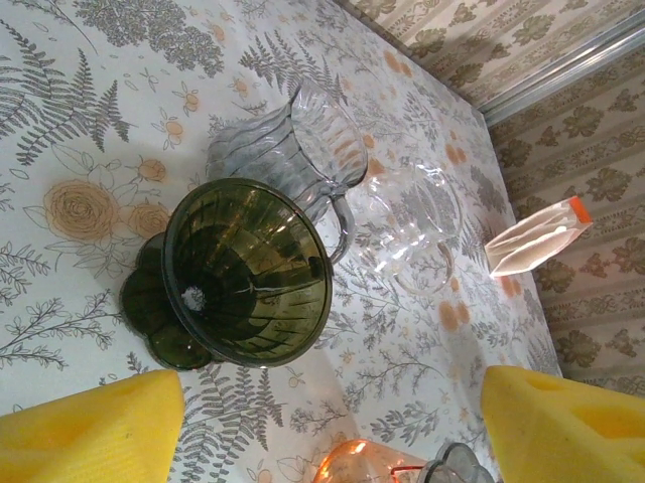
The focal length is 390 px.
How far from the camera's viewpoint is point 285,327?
233 mm

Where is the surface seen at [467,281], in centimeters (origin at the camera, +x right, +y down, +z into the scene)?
(20.0, 5.5, 55.5)

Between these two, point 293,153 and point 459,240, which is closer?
point 293,153

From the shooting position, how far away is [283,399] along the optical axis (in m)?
0.291

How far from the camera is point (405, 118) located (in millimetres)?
587

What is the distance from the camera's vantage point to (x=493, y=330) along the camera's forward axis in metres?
0.562

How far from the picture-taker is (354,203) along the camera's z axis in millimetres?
414

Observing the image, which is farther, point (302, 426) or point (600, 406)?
point (302, 426)

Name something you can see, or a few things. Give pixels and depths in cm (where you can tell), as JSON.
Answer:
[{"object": "clear cup", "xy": [413, 226]}, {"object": "green dripper", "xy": [247, 272], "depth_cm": 26.4}, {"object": "grey ribbed dripper", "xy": [292, 141], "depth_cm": 25.1}]

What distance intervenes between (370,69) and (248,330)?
1.497 ft

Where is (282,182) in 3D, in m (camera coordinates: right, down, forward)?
(-0.030, -0.041, 0.269)

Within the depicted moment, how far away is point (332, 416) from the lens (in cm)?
31.7

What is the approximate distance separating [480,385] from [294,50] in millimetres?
462

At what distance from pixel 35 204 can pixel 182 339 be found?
0.376 ft

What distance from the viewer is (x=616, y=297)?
27.39 inches

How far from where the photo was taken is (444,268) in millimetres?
522

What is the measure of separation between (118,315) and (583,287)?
31.20 inches
